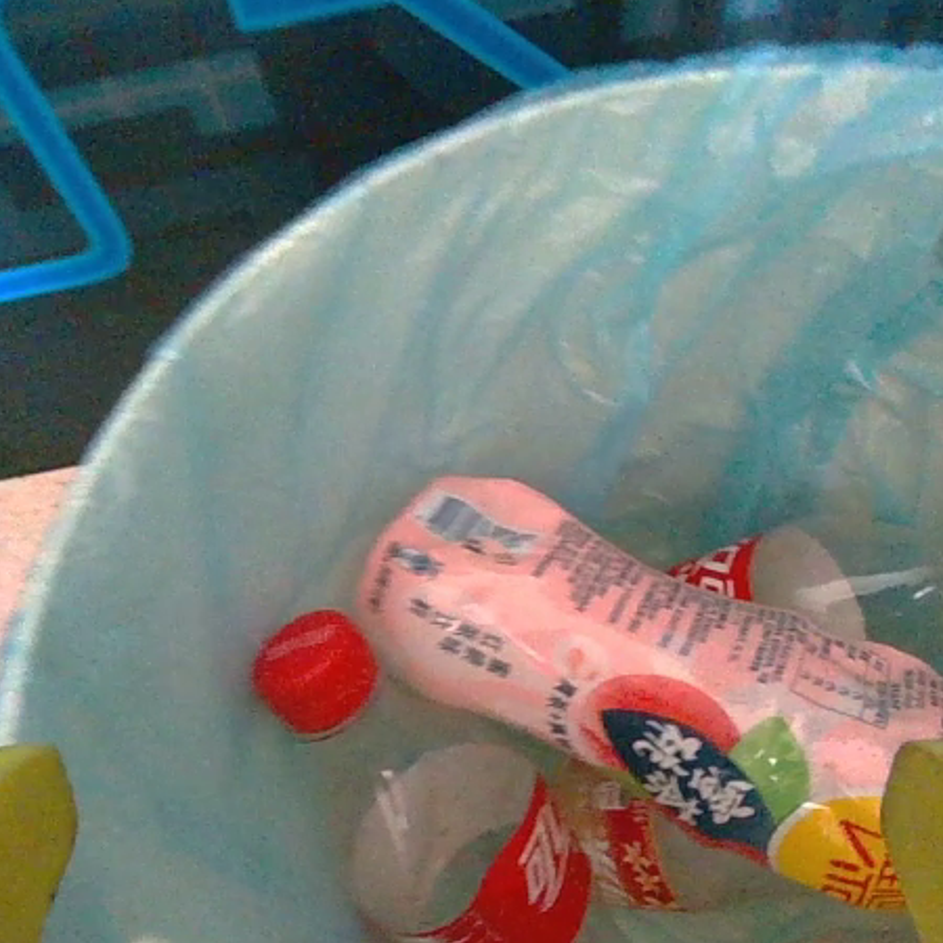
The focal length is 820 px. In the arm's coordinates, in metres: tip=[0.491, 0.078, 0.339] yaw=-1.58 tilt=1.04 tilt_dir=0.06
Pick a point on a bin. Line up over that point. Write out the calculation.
Bin: pixel (189, 474)
Where the gripper would land: (547, 922)
Offset right in the picture: about -0.063 m
Offset up in the picture: about 0.071 m
Picture right, in the arm's axes = (cos(yaw), sin(yaw)) = (cos(-1.58), sin(-1.58)) = (-0.009, -1.000)
Picture up, in the arm's axes = (-sin(yaw), cos(yaw)) = (1.000, -0.009)
Move = offset right * picture right + offset up * picture up = -0.063 * (-0.009, -1.000) + 0.071 * (1.000, -0.009) = (0.072, 0.062) m
New position = tip + move = (0.491, 0.078) + (0.072, 0.062) = (0.563, 0.140) m
Length of the move = sqrt(0.072^2 + 0.062^2) = 0.095 m
Already lined up (within 0.02 m)? 0.095 >= 0.02, so no
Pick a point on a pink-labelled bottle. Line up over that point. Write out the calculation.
Pink-labelled bottle: pixel (631, 640)
Where the gripper would land: (547, 922)
Offset right in the picture: about 0.028 m
Offset up in the picture: about 0.060 m
Picture right, in the arm's axes = (cos(yaw), sin(yaw)) = (cos(-1.58), sin(-1.58)) = (-0.009, -1.000)
Picture up, in the arm's axes = (-sin(yaw), cos(yaw)) = (1.000, -0.009)
Move = offset right * picture right + offset up * picture up = 0.028 * (-0.009, -1.000) + 0.060 * (1.000, -0.009) = (0.060, -0.029) m
New position = tip + move = (0.491, 0.078) + (0.060, -0.029) = (0.551, 0.049) m
Length of the move = sqrt(0.060^2 + (-0.029)^2) = 0.067 m
Already lined up (within 0.02 m)? 0.067 >= 0.02, so no
